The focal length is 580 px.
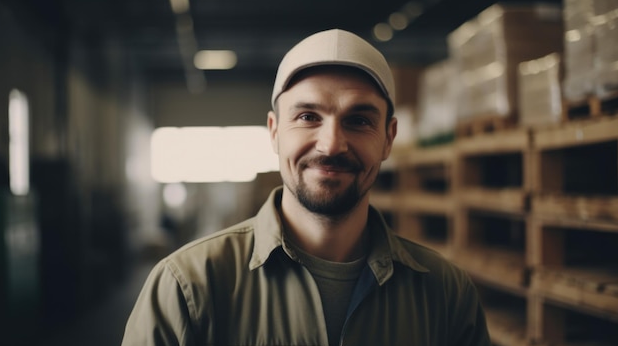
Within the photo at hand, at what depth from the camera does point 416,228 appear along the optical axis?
613 centimetres

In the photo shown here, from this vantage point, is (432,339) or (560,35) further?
(560,35)

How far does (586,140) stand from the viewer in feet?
10.1

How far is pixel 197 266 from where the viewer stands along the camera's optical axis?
1.94m

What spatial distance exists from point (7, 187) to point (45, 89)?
2663 millimetres

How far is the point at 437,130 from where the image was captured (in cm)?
565

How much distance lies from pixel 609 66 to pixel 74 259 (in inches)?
324

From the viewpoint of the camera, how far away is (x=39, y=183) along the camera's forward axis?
28.7ft

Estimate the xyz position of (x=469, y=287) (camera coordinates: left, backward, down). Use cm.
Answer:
(-63, -227, 45)

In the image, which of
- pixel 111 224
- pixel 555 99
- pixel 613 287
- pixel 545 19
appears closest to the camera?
pixel 613 287

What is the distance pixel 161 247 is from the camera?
47.1ft

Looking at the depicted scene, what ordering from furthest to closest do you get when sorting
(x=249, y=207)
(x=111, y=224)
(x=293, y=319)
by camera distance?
(x=111, y=224) > (x=249, y=207) > (x=293, y=319)

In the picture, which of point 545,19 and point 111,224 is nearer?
point 545,19

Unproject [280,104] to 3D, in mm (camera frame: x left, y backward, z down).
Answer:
(105, -2123, -252)

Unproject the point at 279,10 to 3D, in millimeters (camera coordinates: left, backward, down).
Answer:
(688, -13471, -3790)

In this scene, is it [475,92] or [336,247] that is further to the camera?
[475,92]

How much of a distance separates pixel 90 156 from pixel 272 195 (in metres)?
10.5

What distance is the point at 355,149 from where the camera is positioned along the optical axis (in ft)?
6.62

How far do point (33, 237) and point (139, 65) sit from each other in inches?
508

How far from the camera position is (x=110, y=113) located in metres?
13.3

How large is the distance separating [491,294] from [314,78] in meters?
3.30

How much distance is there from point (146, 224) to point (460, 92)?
50.9 ft

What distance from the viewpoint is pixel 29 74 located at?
29.4ft
